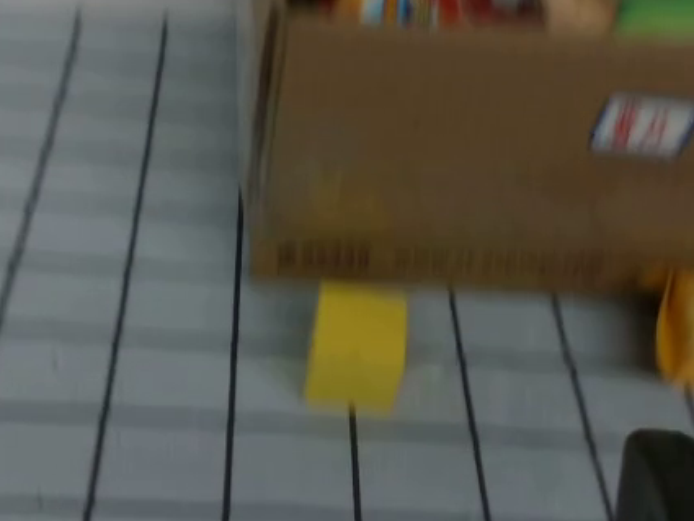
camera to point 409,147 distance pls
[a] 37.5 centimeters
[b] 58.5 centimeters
[a] 37.5 centimeters
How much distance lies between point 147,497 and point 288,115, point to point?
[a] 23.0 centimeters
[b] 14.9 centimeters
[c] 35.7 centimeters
[b] 14.9 centimeters
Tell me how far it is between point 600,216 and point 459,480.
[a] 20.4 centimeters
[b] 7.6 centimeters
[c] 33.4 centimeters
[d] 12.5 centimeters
[d] 12.5 centimeters
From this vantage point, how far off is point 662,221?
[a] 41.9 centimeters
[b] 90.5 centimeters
[a] 41.9 centimeters
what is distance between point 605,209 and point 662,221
2.7 centimeters
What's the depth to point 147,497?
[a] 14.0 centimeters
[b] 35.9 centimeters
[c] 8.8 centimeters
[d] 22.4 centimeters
[b] 35.9 centimeters
